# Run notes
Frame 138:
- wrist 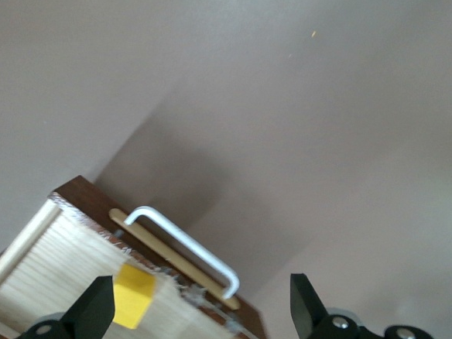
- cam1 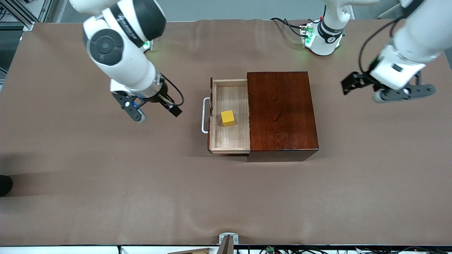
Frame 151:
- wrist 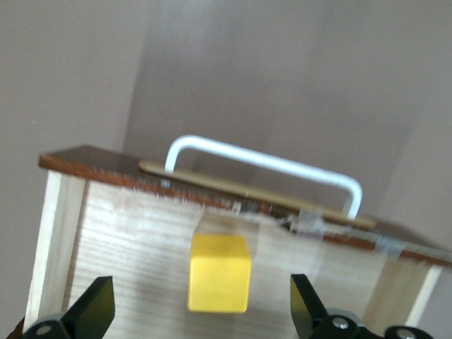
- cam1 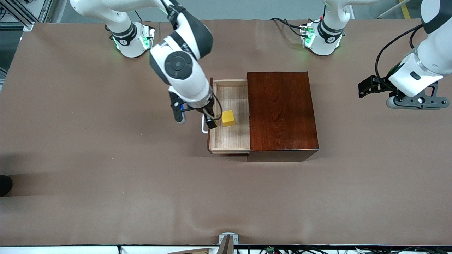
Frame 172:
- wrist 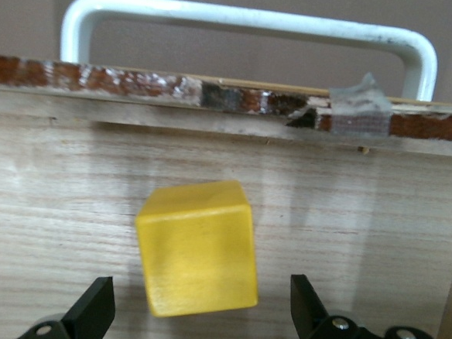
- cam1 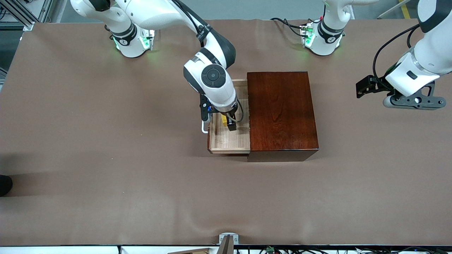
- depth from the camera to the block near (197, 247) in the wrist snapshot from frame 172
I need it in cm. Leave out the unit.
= 12.3
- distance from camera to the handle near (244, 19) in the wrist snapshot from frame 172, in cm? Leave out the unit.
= 12.3
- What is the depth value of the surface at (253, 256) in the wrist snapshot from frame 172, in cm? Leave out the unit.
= 12.6
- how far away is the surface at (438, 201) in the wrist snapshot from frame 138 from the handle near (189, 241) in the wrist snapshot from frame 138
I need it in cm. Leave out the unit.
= 45.0
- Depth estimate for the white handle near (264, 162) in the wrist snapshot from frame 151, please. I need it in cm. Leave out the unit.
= 23.8
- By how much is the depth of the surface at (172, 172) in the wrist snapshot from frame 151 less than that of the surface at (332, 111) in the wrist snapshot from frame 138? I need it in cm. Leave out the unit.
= 23.8
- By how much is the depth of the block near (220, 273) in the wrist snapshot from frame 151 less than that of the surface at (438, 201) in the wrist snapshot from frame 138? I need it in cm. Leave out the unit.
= 29.0
